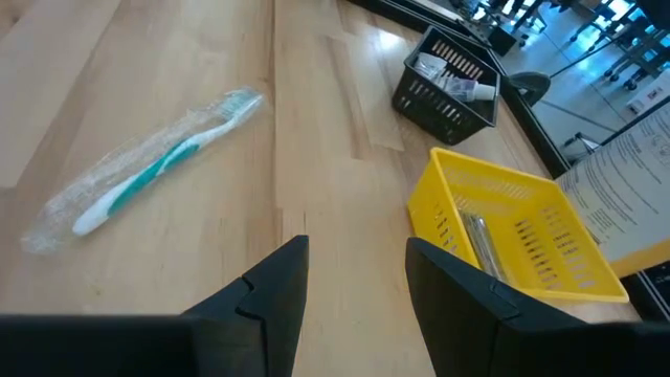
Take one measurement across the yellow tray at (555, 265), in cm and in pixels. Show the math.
Actual span ≈ 16.8 cm
Edge pixels: (421, 178), (615, 275)
Apparent span = √((615 − 421)² + (275 − 178)²) = 217 px
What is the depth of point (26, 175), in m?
0.178
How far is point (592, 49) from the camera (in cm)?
368.5
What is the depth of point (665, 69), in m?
3.195
